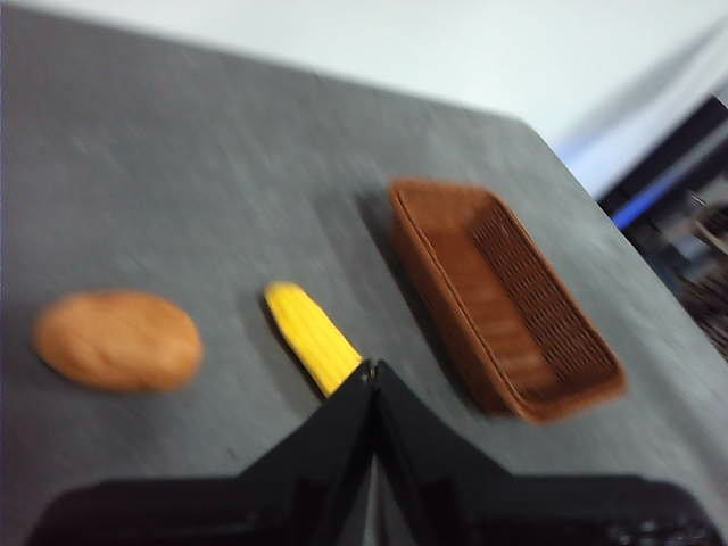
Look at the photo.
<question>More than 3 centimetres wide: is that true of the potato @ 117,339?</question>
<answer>yes</answer>
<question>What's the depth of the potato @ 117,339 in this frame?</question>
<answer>30.5 centimetres</answer>
